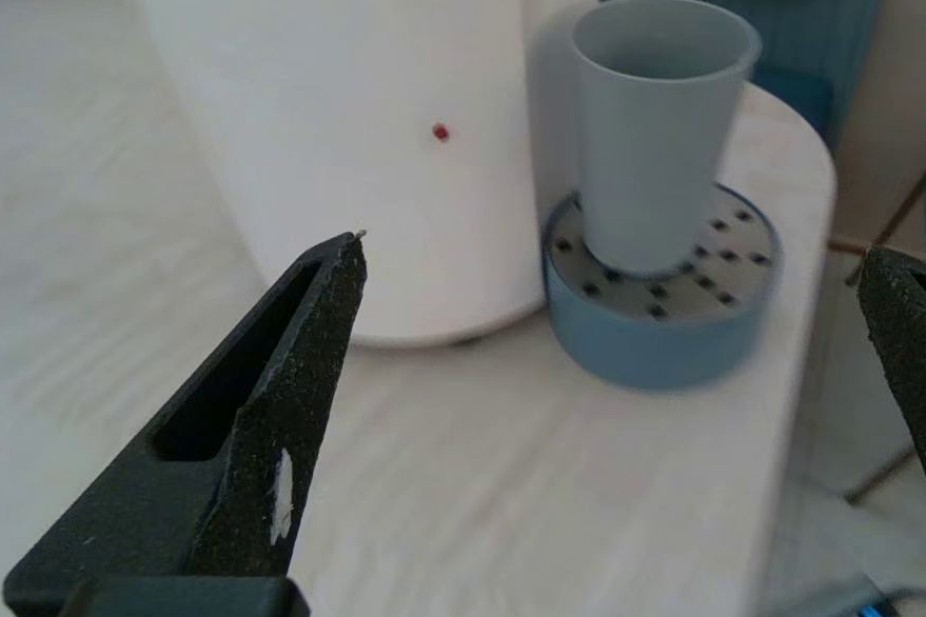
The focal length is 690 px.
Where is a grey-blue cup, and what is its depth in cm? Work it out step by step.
Pixel: (656, 130)
Endpoints: (577, 111), (722, 157)
Size in pixels = sqrt((722 - 577)**2 + (157 - 111)**2) = 152 px
Actual size ~ 6.7 cm
Distance from the camera = focal length * actual size / size in pixels = 690 * 6.7 / 152 = 30.4 cm
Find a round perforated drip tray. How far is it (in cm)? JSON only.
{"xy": [659, 301], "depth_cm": 33.1}
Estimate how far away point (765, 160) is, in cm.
49.3
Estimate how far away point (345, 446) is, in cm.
33.4
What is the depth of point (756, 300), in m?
0.329
